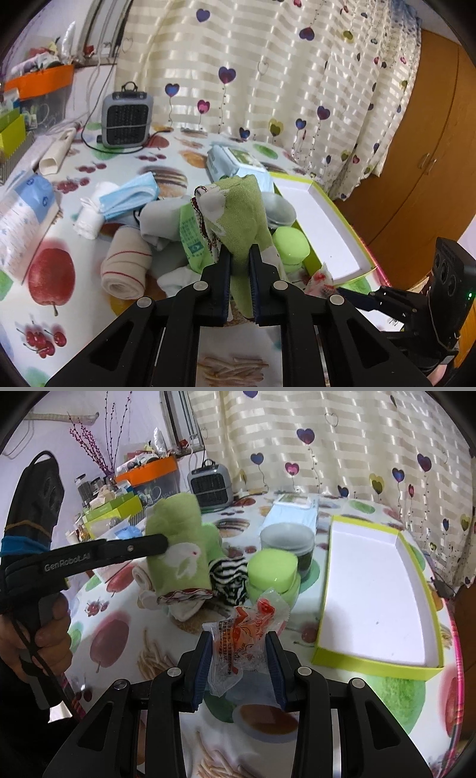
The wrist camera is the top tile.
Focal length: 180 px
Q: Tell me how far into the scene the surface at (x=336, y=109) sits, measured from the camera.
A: 67.7 centimeters
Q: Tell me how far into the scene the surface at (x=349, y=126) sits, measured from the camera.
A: 74.2 centimeters
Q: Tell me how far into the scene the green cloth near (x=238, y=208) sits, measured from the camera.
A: 11.6 centimeters
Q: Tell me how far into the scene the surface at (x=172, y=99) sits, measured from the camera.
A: 49.2 centimeters
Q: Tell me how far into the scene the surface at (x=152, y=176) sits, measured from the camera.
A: 21.9 centimeters
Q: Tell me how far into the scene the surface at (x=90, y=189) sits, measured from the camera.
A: 23.7 centimeters
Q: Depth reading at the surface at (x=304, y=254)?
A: 20.6 centimeters
